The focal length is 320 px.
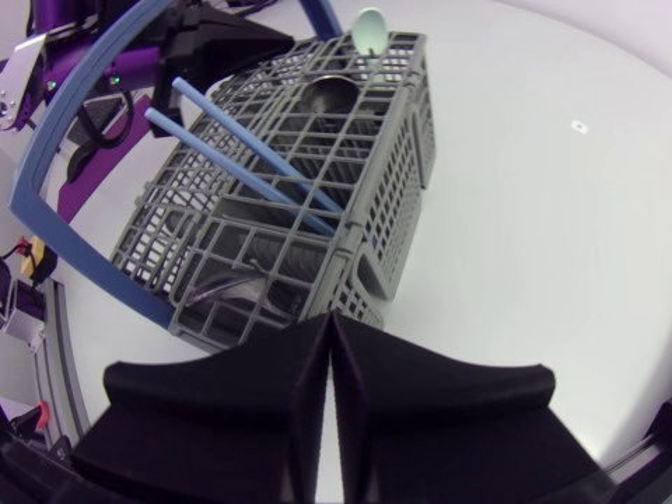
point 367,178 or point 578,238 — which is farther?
point 578,238

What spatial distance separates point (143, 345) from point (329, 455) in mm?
219

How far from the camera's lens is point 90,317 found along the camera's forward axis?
1.078 feet

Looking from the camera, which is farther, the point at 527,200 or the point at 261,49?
the point at 527,200

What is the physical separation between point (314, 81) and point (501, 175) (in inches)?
6.87

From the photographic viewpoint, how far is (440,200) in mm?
249

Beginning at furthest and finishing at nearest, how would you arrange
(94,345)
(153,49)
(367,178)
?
(94,345) > (153,49) > (367,178)

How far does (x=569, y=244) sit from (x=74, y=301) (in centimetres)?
60.0

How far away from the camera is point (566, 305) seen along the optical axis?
18.0 cm

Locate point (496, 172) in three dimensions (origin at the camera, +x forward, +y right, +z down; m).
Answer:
(0.243, 0.138, -0.066)

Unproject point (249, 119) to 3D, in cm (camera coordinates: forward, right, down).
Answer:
(18.0, -5.3, -8.1)

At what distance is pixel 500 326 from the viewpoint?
0.192 metres

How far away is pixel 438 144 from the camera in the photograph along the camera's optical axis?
0.900 feet

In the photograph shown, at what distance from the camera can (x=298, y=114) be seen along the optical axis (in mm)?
163

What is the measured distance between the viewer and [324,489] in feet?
0.575

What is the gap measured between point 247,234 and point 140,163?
17.80 inches

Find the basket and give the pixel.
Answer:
(305, 210)

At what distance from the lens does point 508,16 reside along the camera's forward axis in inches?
13.73
